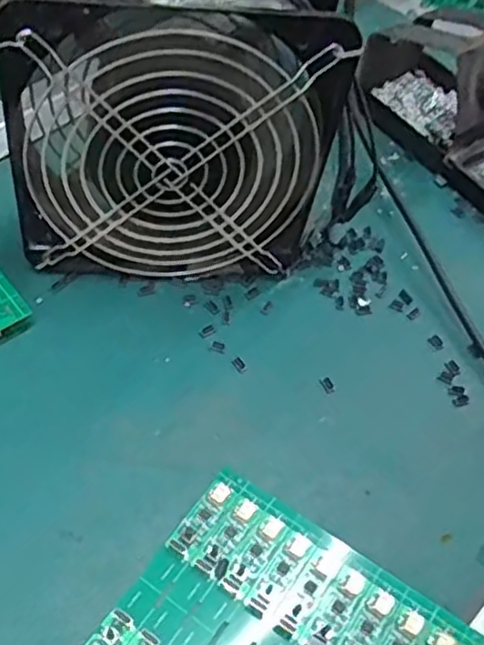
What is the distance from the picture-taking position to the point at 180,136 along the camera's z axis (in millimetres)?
319

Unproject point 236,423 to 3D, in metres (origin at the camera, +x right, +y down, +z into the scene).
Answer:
(-0.003, 0.051, 0.338)

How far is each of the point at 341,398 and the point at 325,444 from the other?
30 mm

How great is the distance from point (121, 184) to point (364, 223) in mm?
169

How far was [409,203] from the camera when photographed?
453 millimetres

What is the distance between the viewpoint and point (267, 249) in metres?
0.382

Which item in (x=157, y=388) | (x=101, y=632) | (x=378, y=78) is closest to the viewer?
(x=101, y=632)

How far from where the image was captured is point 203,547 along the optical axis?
0.295 m

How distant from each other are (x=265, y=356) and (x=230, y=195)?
0.085 m

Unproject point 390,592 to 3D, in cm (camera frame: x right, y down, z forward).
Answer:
(6.5, 11.8, 29.4)

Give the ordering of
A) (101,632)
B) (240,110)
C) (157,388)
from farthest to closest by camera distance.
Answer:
(157,388) > (240,110) > (101,632)

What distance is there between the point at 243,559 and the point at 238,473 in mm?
43

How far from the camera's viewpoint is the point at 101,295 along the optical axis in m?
0.375

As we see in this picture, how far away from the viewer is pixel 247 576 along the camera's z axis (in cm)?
28.9

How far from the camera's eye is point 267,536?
0.301m

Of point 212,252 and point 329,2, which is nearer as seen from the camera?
point 329,2

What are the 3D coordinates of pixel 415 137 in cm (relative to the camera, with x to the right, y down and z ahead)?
(11.3, -12.0, 47.8)

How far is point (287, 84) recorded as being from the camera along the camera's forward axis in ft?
1.002

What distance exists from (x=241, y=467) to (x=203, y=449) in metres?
0.020

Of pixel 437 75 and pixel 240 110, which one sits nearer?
pixel 240 110

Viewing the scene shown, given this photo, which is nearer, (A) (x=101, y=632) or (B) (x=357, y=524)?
(A) (x=101, y=632)

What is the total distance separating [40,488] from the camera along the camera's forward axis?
0.985 feet

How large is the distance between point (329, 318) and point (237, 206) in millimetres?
85
